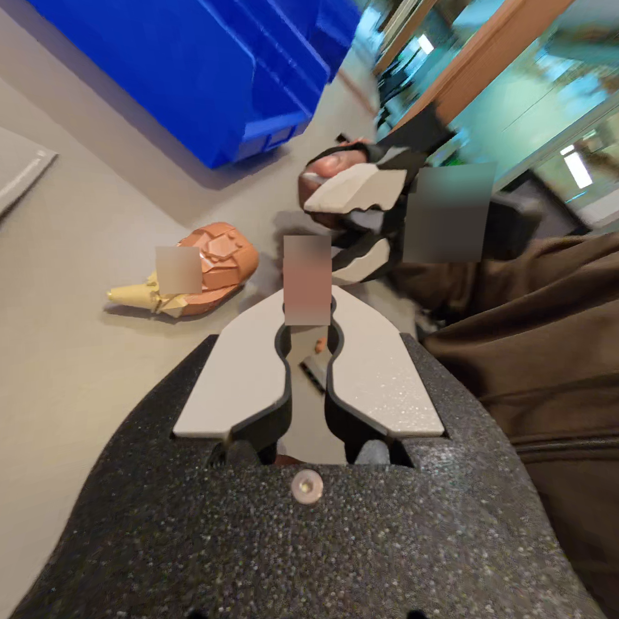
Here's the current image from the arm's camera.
Depth ordering question: the brown sleeve located at (519,351) in front of the blue bin located at (201,67) relative to the camera? Yes or no?
=> no
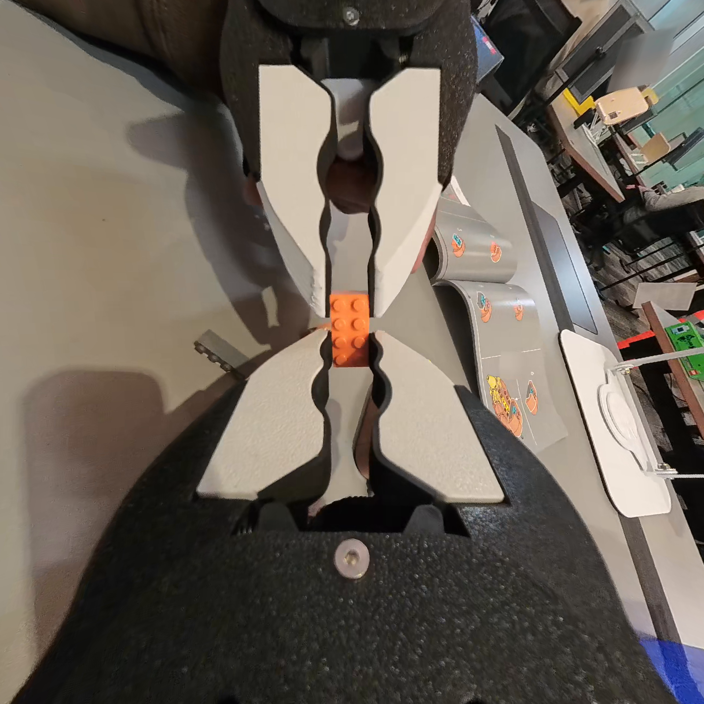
Depth ordering question: the orange two-by-four brick located at (349,330) in front of the pale table located at (95,190) relative to the camera? Yes or no?
=> yes
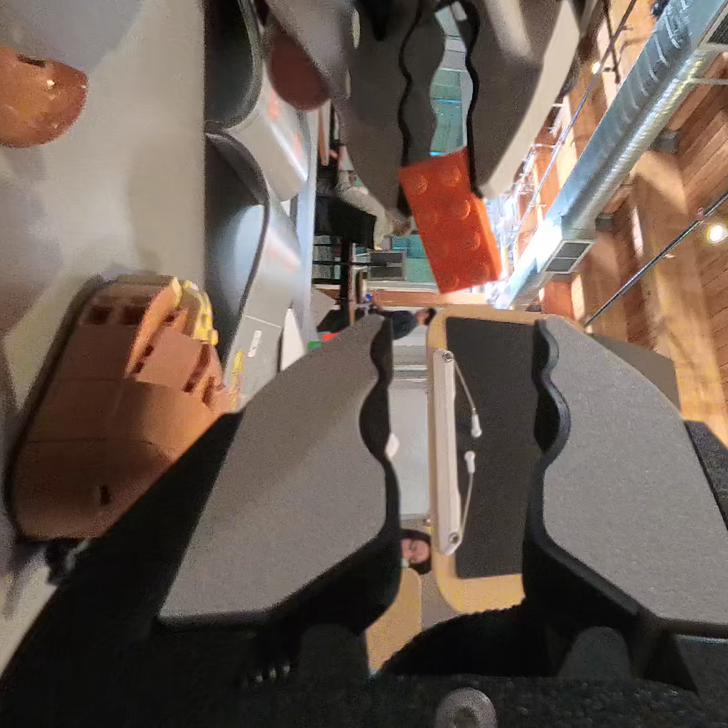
Depth ordering question: point (278,450) in front of the orange brick located at (449,229) relative to the camera? Yes or no?
=> yes
